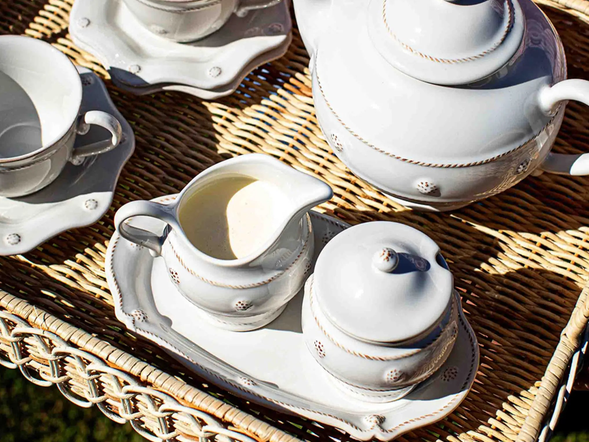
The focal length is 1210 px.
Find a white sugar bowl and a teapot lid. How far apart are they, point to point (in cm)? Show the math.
White sugar bowl: at (380, 310), depth ≈ 71.5 cm
Teapot lid: at (446, 23), depth ≈ 73.1 cm
Gap across the image ≈ 17.5 cm
Depth gap = 73.1 - 71.5 = 1.6 cm
Total distance = sqrt(gap across the image^2 + depth gap^2) = sqrt(17.5^2 + 1.6^2) = 17.6 cm
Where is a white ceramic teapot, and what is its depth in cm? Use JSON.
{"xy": [440, 81], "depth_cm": 73.9}
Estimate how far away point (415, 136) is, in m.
0.759
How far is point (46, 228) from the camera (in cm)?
84.5
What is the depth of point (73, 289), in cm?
85.8
